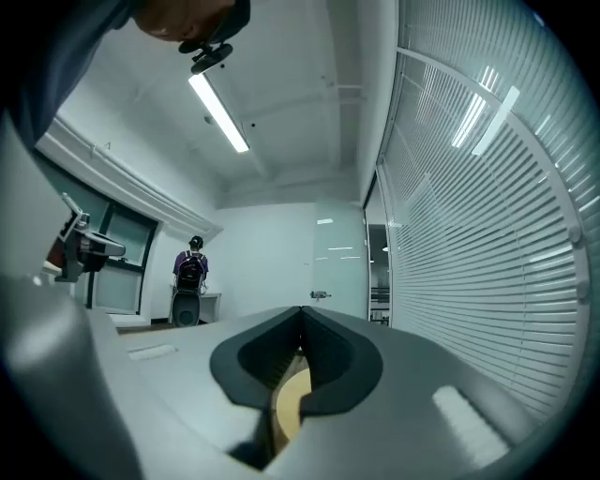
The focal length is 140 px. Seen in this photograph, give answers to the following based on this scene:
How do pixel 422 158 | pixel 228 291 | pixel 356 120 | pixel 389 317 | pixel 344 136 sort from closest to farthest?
pixel 422 158, pixel 389 317, pixel 356 120, pixel 344 136, pixel 228 291

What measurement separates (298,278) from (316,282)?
1.879 feet

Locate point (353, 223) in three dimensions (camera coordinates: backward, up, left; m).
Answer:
(-2.071, 0.239, -0.780)

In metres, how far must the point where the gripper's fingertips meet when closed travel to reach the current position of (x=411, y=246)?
0.991

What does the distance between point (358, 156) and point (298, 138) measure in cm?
108.1

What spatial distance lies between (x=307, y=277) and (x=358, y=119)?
2.572 metres

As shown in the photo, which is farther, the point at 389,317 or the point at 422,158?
the point at 389,317

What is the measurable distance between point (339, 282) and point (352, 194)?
155.2 cm

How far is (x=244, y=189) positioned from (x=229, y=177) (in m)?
0.613

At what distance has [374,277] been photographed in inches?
100.99

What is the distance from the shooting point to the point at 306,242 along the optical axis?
2.325 m

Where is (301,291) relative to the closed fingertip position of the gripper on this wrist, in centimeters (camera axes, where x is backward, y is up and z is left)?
(-200.5, -74.4, 0.8)

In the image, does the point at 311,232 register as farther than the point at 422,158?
Yes

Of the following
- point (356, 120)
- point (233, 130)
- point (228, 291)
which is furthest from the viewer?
point (228, 291)

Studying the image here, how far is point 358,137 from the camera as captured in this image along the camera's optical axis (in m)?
1.917

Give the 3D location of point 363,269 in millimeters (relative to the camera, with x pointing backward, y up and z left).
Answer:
(-1903, -429, -864)

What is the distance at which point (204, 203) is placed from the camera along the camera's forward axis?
273.6cm

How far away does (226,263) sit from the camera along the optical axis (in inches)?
99.92

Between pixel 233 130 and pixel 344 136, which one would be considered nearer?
pixel 233 130

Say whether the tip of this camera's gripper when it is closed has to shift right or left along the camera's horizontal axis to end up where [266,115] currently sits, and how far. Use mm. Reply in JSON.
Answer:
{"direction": "left", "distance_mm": 553}

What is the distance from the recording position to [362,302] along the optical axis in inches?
71.28

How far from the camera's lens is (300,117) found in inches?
70.96

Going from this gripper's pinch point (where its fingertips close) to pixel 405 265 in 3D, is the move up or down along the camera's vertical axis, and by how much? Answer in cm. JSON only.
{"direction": "down", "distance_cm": 13.0}

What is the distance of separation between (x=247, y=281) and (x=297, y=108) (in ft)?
9.546

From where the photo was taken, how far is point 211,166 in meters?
2.744

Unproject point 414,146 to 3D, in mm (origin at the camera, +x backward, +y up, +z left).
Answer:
(-642, 570, -690)

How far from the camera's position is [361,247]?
6.478 ft
